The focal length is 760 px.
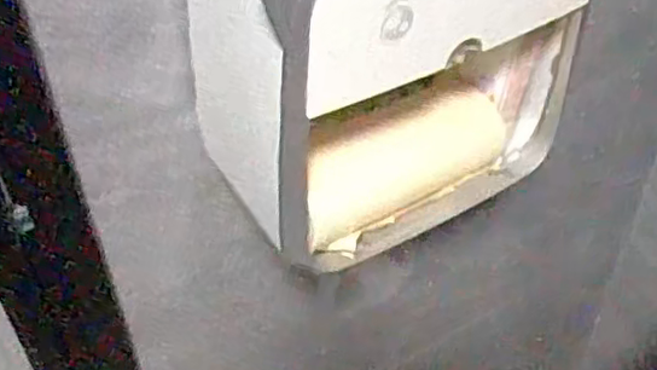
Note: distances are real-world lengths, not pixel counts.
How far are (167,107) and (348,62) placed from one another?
174 millimetres

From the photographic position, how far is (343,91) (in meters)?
0.38

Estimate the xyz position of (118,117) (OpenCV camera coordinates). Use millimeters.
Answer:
(-135, -43, 485)

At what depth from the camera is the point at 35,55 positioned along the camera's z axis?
428 millimetres

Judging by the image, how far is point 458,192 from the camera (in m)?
0.52

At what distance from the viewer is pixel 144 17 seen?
1.503 feet

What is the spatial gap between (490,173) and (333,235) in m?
0.14

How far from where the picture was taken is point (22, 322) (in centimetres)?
49.5

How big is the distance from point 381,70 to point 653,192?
0.67m

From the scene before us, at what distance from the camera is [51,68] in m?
0.44

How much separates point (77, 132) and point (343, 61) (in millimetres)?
194

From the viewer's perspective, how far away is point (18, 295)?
0.48 m

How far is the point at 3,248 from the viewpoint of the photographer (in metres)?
0.46

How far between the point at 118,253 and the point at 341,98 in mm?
247

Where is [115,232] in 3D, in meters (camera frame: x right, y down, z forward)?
(-0.152, 0.034, 0.537)

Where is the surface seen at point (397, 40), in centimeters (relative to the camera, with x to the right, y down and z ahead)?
(3.4, -7.2, 38.1)

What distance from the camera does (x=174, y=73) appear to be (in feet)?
1.62

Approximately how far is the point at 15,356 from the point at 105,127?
16.6 centimetres
